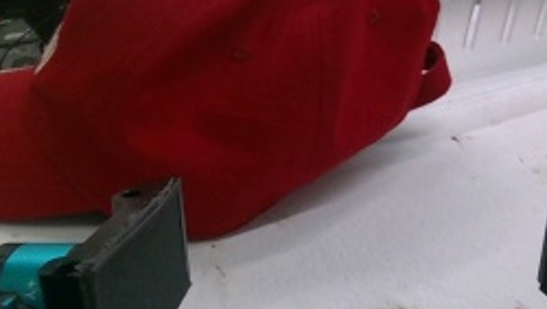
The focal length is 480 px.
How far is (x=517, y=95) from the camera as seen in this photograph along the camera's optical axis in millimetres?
335

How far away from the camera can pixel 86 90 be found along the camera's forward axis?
193 millimetres

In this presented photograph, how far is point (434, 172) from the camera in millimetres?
248

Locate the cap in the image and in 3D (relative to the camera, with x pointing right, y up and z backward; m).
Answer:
(204,62), at (-0.027, 0.036, -0.193)

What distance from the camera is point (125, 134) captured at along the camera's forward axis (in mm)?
185

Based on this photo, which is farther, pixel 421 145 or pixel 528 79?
pixel 528 79

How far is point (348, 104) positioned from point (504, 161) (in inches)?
4.53

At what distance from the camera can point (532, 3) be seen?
0.340 metres

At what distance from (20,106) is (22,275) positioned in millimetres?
179

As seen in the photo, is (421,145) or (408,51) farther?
(421,145)

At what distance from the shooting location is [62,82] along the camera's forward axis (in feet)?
0.668

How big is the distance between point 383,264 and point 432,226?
0.116ft

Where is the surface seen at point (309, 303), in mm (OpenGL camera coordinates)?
(13, -55, -171)

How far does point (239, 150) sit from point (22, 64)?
1532 mm

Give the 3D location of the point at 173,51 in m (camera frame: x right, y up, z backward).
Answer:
(-0.037, 0.039, -0.188)

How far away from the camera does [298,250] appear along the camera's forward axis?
0.196 meters

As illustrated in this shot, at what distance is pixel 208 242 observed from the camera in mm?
203

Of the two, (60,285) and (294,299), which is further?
(294,299)
